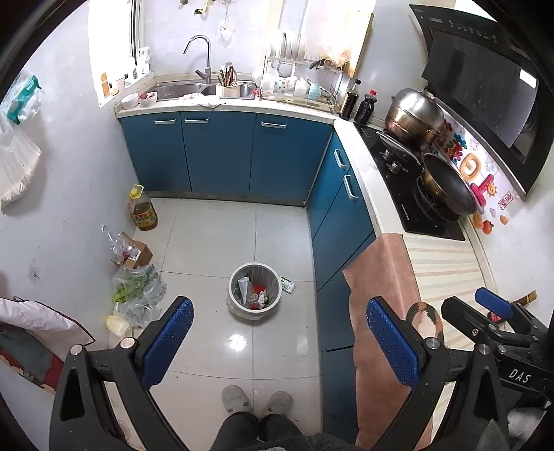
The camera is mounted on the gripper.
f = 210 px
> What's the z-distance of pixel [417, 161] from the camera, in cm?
The depth is 61.7 centimeters.
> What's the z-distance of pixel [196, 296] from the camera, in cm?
The depth is 113.8 centimeters.
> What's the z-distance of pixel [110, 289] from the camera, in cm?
The depth is 92.8 centimeters.
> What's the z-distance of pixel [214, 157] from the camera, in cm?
The depth is 118.2 centimeters.
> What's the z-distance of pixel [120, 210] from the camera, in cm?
The depth is 106.6 centimeters.
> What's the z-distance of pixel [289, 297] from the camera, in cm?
The depth is 123.1 centimeters.
